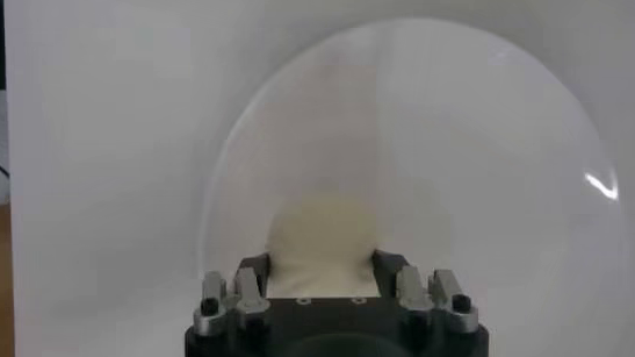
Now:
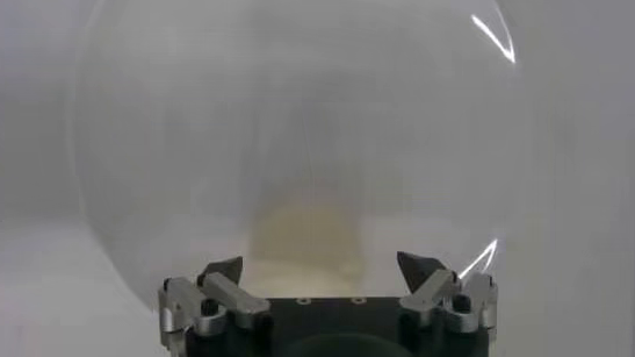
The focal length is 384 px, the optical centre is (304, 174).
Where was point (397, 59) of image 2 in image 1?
[485, 162]
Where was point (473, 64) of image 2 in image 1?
[560, 159]
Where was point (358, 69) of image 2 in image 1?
[448, 176]
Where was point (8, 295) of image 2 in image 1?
out of view
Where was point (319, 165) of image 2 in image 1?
[419, 271]
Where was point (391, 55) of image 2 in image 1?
[479, 159]
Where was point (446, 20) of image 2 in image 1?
[530, 121]
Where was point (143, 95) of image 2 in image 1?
[258, 225]
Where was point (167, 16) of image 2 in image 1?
[276, 153]
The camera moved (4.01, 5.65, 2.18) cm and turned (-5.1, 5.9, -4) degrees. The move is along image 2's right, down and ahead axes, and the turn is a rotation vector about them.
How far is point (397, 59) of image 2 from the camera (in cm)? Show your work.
In image 1: (485, 162)
Lens distortion: small
Corrected for the turn = (485, 162) rotated by (5.1, -5.9, 4) degrees = (441, 140)
Parallax in y = 140 - 59 = 81 px
Pixels from centre = 140 - 174 = -34 px
Depth = (focal length * move down - pixels from centre * move ahead) / parallax = (384 * 5.65 - (-34) * 2.18) / 81 = (2169.6 - (-74.12)) / 81 = 2243.72 / 81 = 27.7 cm
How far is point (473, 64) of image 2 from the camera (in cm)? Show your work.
In image 1: (560, 159)
Lens distortion: small
Corrected for the turn = (560, 159) rotated by (5.1, -5.9, 4) degrees = (509, 142)
Parallax in y = 142 - 64 = 78 px
Pixels from centre = 142 - 174 = -32 px
Depth = (focal length * move down - pixels from centre * move ahead) / parallax = (384 * 5.65 - (-32) * 2.18) / 78 = (2169.6 - (-69.76)) / 78 = 2239.36 / 78 = 28.7 cm
